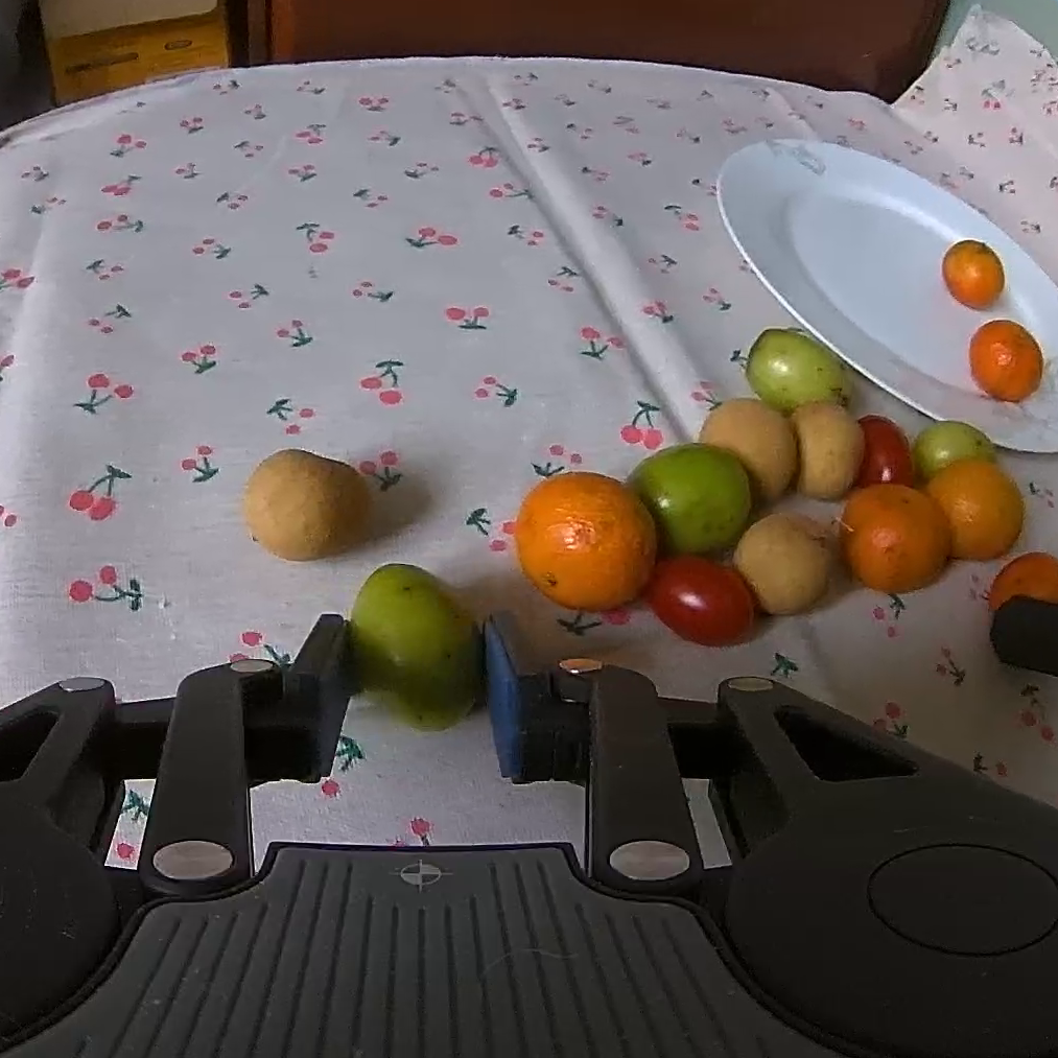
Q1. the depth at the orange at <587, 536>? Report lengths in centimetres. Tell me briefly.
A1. The orange at <587, 536> sits about 16.9 cm away.

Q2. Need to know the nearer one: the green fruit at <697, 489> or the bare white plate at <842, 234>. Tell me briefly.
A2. The nearer one is the green fruit.

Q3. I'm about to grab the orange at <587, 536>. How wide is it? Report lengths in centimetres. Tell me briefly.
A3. Around 3.2 cm, I'd say.

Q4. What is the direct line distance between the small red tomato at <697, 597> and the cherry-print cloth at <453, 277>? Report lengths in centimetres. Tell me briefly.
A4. Around 14.3 cm.

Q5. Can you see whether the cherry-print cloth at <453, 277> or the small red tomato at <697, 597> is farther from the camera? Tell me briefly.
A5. It would be the cherry-print cloth.

